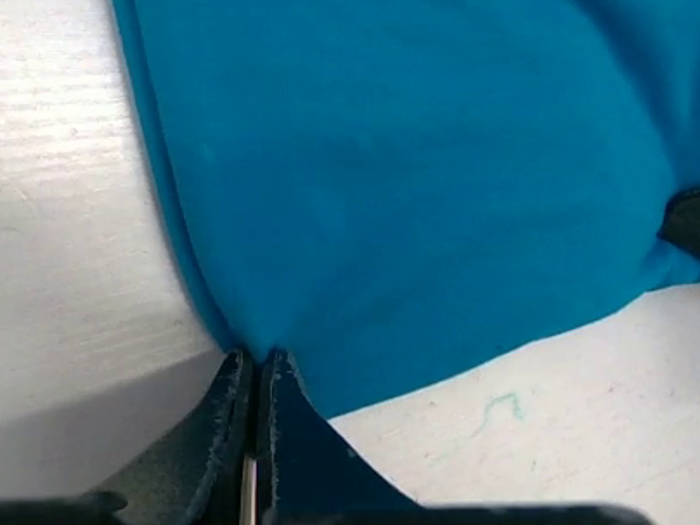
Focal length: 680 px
- Does the spot at x=111, y=482 lie beyond 4 cm of the camera?
A: No
B: Yes
- B
- From the camera, how far is the spot at x=375, y=283?
A: 15.9 cm
B: 10.7 cm
- A
- Camera distance of the spot at x=335, y=78?
A: 7.0 cm
B: 15.2 cm
- B
- How far into the scene is the spot at x=404, y=406, counting from the camera?
A: 82.6 cm
B: 38.0 cm
C: 17.5 cm
- C
- Find the difference in distance from the camera, the spot at x=428, y=331 versus the spot at x=269, y=357.
A: 1.8 cm
B: 3.1 cm
C: 5.3 cm
- B
- Could you estimate how far the spot at x=690, y=201 is from the camera?
A: 20.4 cm
B: 3.8 cm
C: 11.6 cm
D: 6.6 cm
- A
- Length of the straight line joining the spot at x=428, y=331 and the spot at x=269, y=357?
A: 4.7 cm
B: 1.4 cm
C: 3.1 cm
D: 2.1 cm
- A
